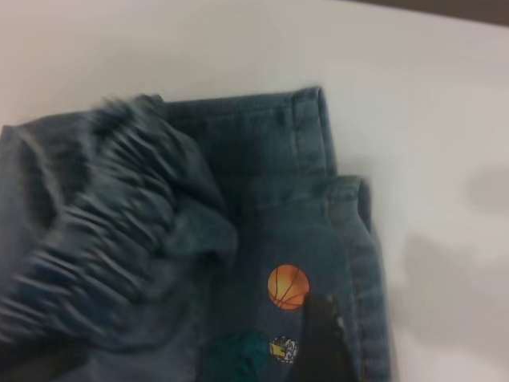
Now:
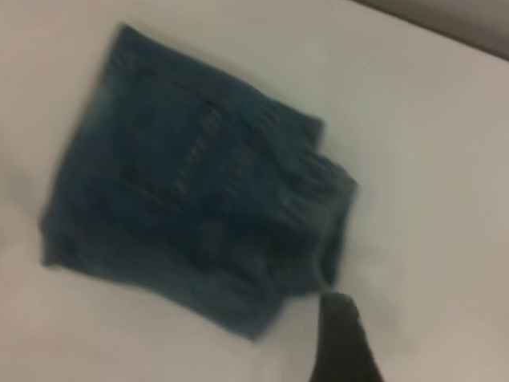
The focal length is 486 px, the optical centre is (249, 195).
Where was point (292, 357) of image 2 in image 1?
out of view
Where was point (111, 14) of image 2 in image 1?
[38, 112]
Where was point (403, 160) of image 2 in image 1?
[461, 292]
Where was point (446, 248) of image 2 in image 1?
out of view
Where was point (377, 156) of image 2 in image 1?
[411, 288]
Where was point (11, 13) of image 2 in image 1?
out of view
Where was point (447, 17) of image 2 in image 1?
out of view
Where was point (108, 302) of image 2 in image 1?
out of view
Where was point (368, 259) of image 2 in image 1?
out of view
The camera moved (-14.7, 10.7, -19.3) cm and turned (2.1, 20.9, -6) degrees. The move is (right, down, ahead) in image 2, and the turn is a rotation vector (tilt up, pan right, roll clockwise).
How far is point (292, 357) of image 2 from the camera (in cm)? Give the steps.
Match in image 1: out of view, so can't triangulate
Depth by eye ≈ 46.6 cm
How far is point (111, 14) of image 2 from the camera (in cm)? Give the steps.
Match in image 1: (38, 112)
Lens distortion: small
Corrected for the turn = (38, 112) rotated by (-2.1, -20.9, 6) degrees = (-210, 72)
Parallax in x = -210 - 111 = -321 px
Pixels from centre = -210 - 249 = -459 px
Depth = (focal length × move right - pixels from centre × move ahead) / parallax = (486 × (-14.7) - (-459) × (-19.3)) / (-321) = (-7144.2 - 8858.7) / (-321) = -16002.9 / (-321) = 49.9 cm
